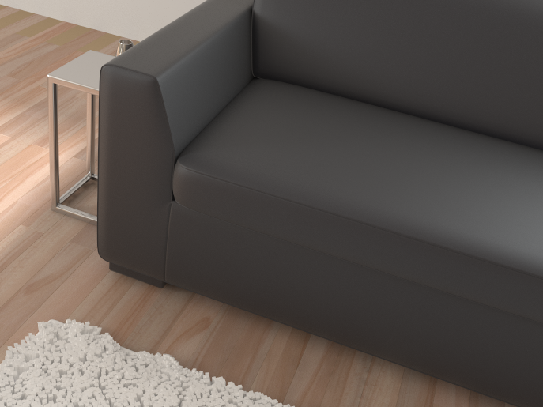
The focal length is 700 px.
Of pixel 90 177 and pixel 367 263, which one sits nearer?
pixel 367 263

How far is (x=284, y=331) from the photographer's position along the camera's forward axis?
1.90 metres

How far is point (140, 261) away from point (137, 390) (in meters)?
0.38

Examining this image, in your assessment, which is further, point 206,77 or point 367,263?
point 206,77

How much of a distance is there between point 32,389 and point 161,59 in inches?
32.3

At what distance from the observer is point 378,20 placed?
1999mm

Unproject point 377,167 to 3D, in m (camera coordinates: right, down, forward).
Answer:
(0.26, -0.09, 1.73)

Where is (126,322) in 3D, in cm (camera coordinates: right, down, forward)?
(-38, 31, 184)

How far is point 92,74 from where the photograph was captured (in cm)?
197

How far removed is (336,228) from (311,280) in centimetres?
19

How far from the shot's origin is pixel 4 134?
2.52m

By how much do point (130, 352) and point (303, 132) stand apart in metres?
0.71

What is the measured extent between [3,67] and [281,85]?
5.00 ft

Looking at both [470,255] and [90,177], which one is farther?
[90,177]

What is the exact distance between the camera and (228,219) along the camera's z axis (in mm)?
1686

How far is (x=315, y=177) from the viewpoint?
1.66 meters

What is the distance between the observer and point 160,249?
6.04ft

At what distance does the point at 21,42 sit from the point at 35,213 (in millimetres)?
1395

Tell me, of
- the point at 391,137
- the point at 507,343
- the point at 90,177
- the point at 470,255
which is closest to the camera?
the point at 470,255

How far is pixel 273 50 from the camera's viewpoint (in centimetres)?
208

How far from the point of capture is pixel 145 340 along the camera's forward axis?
71.0 inches

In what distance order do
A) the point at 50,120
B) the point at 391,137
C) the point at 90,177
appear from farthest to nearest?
the point at 90,177
the point at 50,120
the point at 391,137

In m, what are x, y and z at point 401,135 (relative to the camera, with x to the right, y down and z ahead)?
(0.36, -0.19, 1.90)
